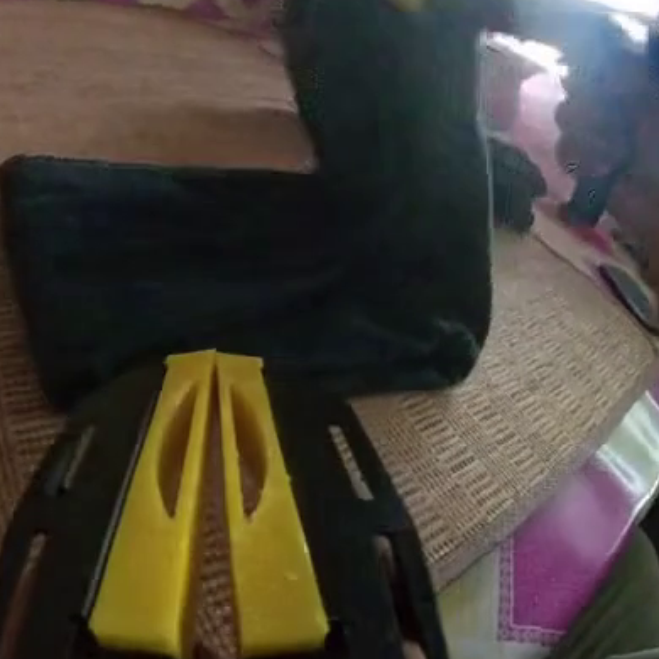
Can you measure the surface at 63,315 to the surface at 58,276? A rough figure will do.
40 millimeters.
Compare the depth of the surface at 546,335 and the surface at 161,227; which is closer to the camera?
The surface at 161,227.
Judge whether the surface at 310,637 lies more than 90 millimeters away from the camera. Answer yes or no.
No.
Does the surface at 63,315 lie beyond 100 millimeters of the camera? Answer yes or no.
Yes.
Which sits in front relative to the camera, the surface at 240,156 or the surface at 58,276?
The surface at 58,276.
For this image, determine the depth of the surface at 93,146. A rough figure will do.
483 millimeters.
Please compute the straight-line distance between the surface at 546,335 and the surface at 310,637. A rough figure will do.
549 millimeters.
